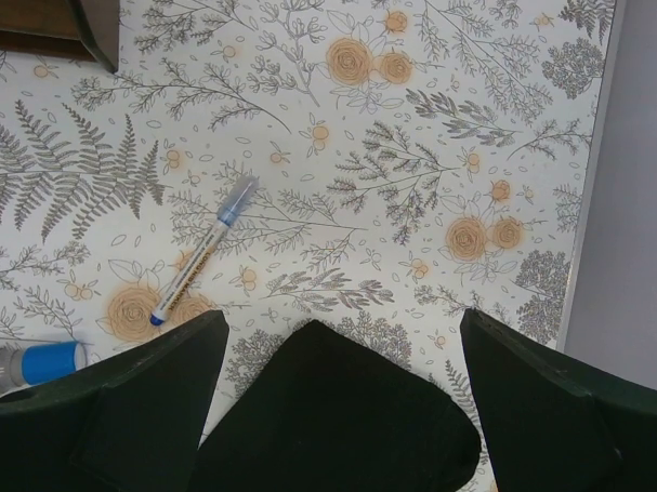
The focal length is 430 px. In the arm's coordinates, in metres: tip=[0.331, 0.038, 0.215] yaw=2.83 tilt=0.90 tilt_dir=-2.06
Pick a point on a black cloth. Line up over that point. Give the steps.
Black cloth: pixel (326, 433)
Going straight down, the gripper lands at: (293, 289)
Error right in the picture ≈ 0.025 m
Error up in the picture ≈ -0.115 m
Picture right, in the arm's axes = (cos(yaw), sin(yaw)) = (cos(2.83), sin(2.83)) = (-0.952, 0.307)
Picture up, in the arm's axes = (-sin(yaw), cos(yaw)) = (-0.307, -0.952)
Move = error right × picture right + error up × picture up = 0.025 × (-0.952, 0.307) + (-0.115) × (-0.307, -0.952) = (0.012, 0.117) m
New position = tip + move = (0.331, 0.038) + (0.012, 0.117) = (0.343, 0.155) m
Distance to move = √(0.012² + 0.117²) = 0.118 m
Lined up before moving (within 0.02 m)? 0.118 ≥ 0.02, so no
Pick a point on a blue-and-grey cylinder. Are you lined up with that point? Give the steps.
Blue-and-grey cylinder: pixel (39, 362)
Going straight down, the gripper lands at: (293, 289)
Error right in the picture ≈ -0.174 m
Error up in the picture ≈ -0.047 m
Picture right, in the arm's axes = (cos(yaw), sin(yaw)) = (cos(2.83), sin(2.83)) = (-0.952, 0.307)
Picture up, in the arm's axes = (-sin(yaw), cos(yaw)) = (-0.307, -0.952)
Move = error right × picture right + error up × picture up = -0.174 × (-0.952, 0.307) + (-0.047) × (-0.307, -0.952) = (0.180, -0.009) m
New position = tip + move = (0.331, 0.038) + (0.180, -0.009) = (0.511, 0.029) m
Distance to move = √(0.180² + (-0.009)²) = 0.180 m
Lined up (within 0.02 m)? 0.180 ≥ 0.02, so no
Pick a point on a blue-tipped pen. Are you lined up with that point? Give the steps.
Blue-tipped pen: pixel (200, 265)
Going straight down, the gripper lands at: (293, 289)
Error right in the picture ≈ -0.072 m
Error up in the picture ≈ 0.020 m
Picture right, in the arm's axes = (cos(yaw), sin(yaw)) = (cos(2.83), sin(2.83)) = (-0.952, 0.307)
Picture up, in the arm's axes = (-sin(yaw), cos(yaw)) = (-0.307, -0.952)
Move = error right × picture right + error up × picture up = -0.072 × (-0.952, 0.307) + 0.020 × (-0.307, -0.952) = (0.062, -0.041) m
New position = tip + move = (0.331, 0.038) + (0.062, -0.041) = (0.393, -0.003) m
Distance to move = √(0.062² + (-0.041)²) = 0.074 m
Lined up (within 0.02 m)? 0.074 ≥ 0.02, so no
